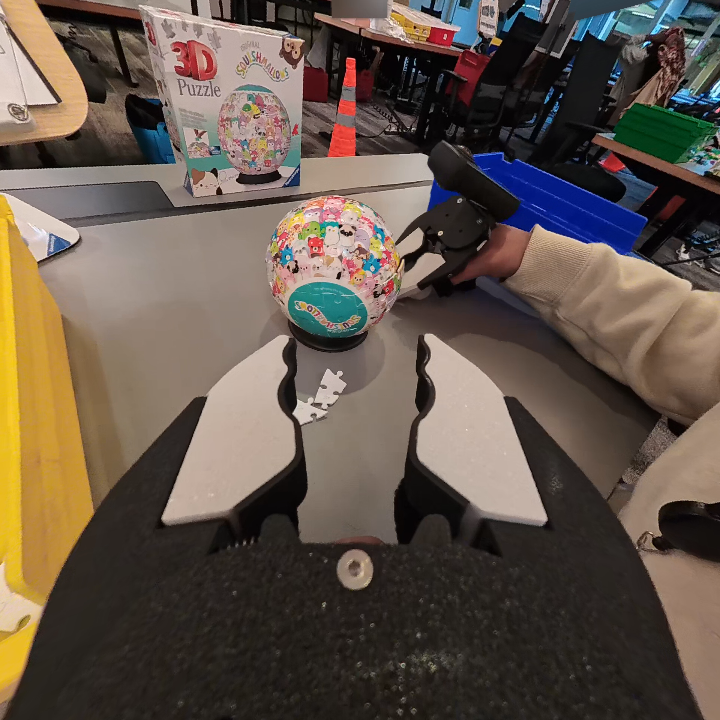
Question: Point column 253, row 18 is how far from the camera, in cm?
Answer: 333.9cm.

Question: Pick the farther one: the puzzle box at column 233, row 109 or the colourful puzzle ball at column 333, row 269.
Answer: The puzzle box.

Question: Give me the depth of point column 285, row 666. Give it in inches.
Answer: 1.6in.

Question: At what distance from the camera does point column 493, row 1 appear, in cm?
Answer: 293.6cm.

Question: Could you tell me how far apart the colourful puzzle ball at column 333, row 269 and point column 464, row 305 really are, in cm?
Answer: 24.6cm.

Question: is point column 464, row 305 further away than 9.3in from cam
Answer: Yes.

